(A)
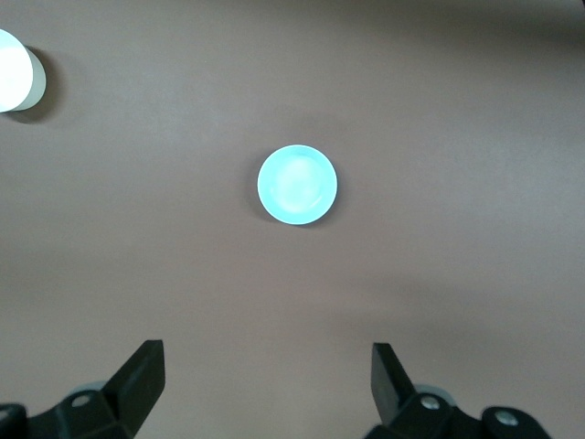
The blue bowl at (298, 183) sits 57.3 cm from the camera.
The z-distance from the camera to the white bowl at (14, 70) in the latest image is 53.0 cm.
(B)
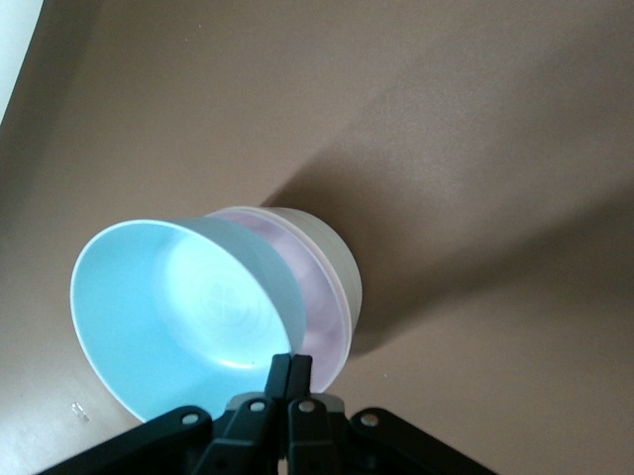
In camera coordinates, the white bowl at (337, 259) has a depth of 20.6 cm.
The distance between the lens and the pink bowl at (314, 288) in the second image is 20.7 cm.
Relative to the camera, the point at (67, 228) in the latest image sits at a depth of 38.0 cm.
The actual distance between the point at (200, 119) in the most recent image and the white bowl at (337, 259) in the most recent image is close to 14.4 cm.
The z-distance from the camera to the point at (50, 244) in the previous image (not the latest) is 59.3 cm.
